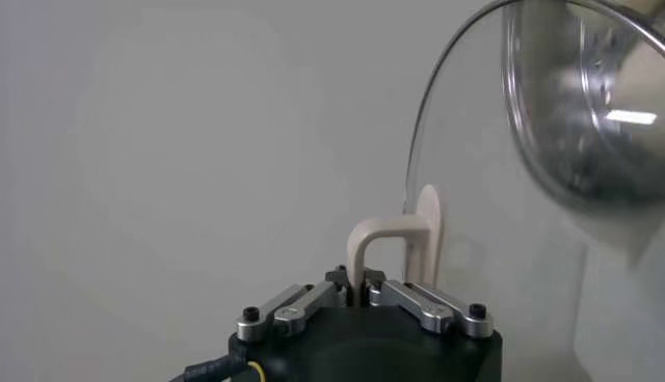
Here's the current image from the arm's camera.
Report the depth value at the spot at pixel (x=358, y=98). (Unit: cm) Round it. Answer: I'd say 54 cm.
Compared with the spot at pixel (x=21, y=362), is the spot at pixel (x=276, y=279) farther from the camera? Answer: No.
So how far is the spot at pixel (x=358, y=98) from the spot at pixel (x=161, y=147), in cm? Round it. Answer: 36 cm or so.
